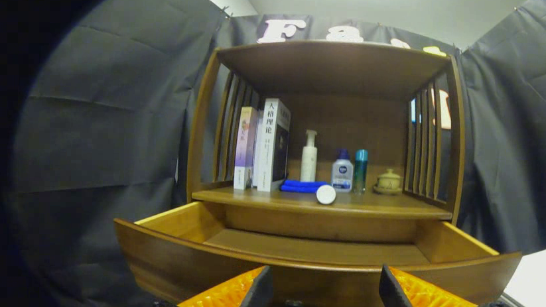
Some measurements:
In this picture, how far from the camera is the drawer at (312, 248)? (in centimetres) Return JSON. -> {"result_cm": 40.9}
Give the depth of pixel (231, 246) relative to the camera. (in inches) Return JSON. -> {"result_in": 16.3}
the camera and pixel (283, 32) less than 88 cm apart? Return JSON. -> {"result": false}
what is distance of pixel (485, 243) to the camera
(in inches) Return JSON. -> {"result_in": 21.5}
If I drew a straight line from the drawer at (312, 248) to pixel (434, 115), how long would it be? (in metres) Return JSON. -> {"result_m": 0.487}
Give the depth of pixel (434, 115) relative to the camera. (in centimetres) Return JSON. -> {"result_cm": 44.4}
